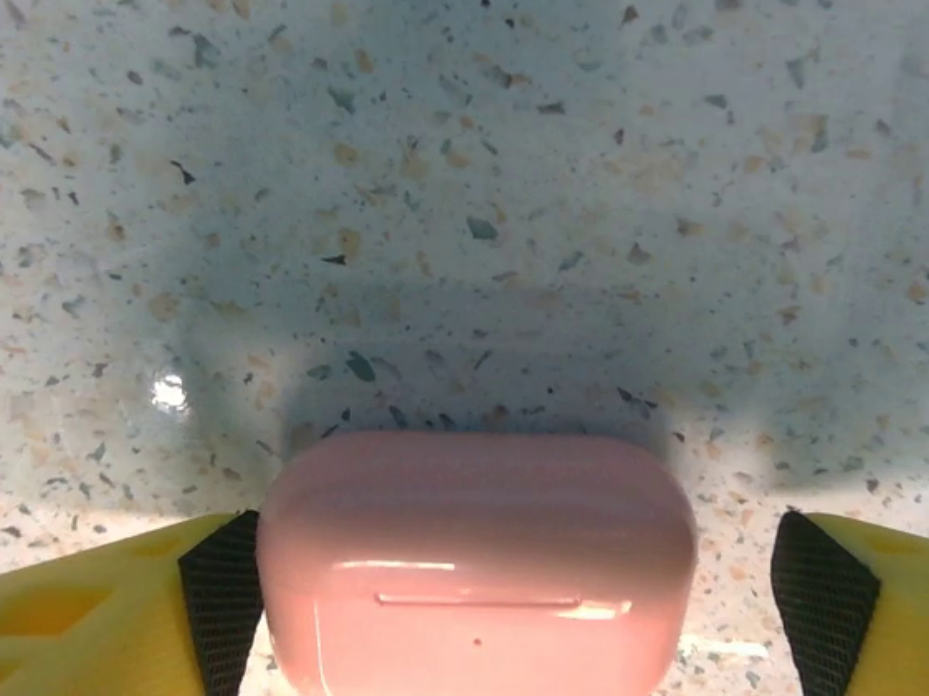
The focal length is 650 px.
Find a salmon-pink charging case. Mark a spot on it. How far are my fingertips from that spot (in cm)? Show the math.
Where the fingertips would meet: at (517, 546), depth ≈ 9.3 cm
Salmon-pink charging case: at (473, 566), depth ≈ 7.9 cm
Forward = object depth − fingertip depth = 7.9 − 9.3 = -1.4 cm
Right of the fingertips ≈ -0.6 cm
Down from the fingertips ≈ -0.3 cm
Total distance = √(forward² + right² + down²) = √((-1.4)² + (-0.6)² + (-0.3)²) = 1.6 cm
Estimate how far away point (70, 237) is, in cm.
8.4
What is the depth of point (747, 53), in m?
0.079
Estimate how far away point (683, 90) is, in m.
0.080
